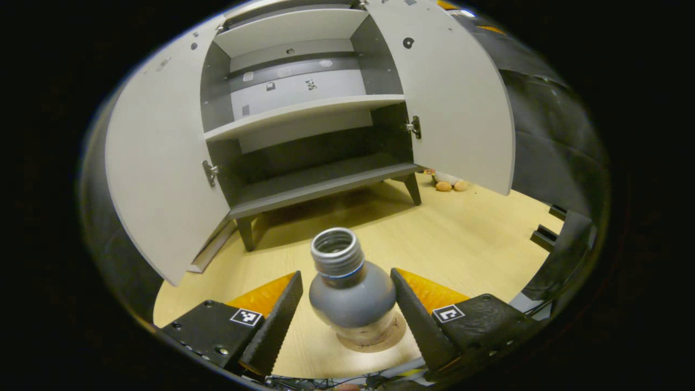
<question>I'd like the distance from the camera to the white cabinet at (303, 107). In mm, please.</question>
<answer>The white cabinet at (303, 107) sits about 284 mm away.</answer>
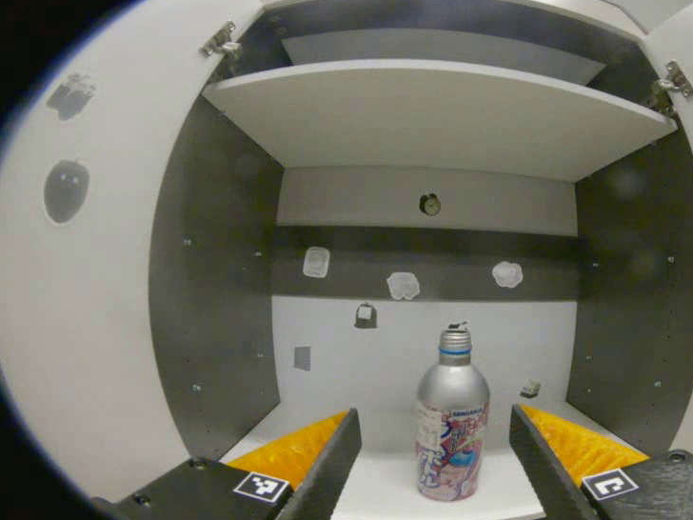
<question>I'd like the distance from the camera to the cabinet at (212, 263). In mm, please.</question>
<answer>The cabinet at (212, 263) sits about 318 mm away.</answer>
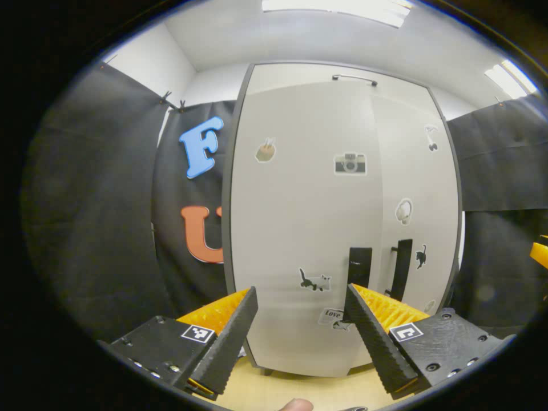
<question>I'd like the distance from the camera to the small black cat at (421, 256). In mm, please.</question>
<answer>The small black cat at (421, 256) sits about 280 mm away.</answer>
